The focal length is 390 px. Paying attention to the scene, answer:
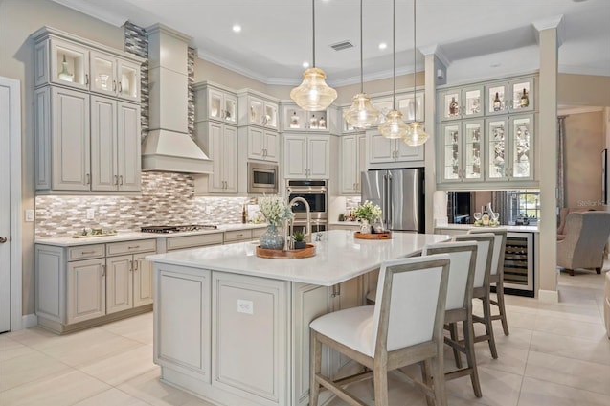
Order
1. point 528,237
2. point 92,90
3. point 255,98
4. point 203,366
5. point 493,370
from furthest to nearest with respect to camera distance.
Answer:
point 255,98
point 528,237
point 92,90
point 493,370
point 203,366

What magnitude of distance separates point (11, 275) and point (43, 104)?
5.71 feet

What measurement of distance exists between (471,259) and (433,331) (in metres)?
0.71

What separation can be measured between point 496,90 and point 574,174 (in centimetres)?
502

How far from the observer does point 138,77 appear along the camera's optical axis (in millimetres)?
4635

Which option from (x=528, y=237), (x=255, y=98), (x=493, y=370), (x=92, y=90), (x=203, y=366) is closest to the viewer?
(x=203, y=366)

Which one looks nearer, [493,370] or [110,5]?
[493,370]

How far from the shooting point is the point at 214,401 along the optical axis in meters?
2.48

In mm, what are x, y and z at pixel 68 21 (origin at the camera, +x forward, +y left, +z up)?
(4261, 2606, 2000)

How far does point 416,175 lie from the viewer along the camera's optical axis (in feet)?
18.9

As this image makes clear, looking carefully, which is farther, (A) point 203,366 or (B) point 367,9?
(B) point 367,9

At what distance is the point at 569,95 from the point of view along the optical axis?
6.67 meters

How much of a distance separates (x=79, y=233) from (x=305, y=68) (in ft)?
14.1

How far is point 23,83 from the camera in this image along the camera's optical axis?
12.9ft

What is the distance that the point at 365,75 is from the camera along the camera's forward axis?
674 cm

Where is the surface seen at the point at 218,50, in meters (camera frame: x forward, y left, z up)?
(5.76, 1.28, 2.27)

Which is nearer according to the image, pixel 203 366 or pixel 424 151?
pixel 203 366

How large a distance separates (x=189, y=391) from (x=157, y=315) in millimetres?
560

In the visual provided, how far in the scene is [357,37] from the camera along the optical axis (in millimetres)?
5280

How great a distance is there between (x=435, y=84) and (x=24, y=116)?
5181 millimetres

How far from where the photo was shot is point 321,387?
232cm

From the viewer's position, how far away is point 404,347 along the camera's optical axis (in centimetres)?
196

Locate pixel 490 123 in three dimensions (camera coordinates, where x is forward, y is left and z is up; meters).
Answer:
(5.49, -2.64, 1.14)
